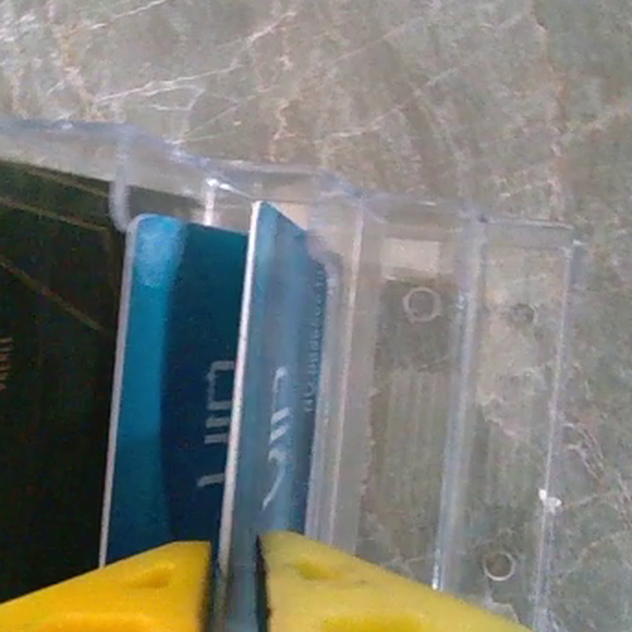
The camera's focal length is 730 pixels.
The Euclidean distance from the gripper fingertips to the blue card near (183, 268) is 4.4 cm.
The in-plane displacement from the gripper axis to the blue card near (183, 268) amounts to 0.7 cm left and 2.9 cm up.
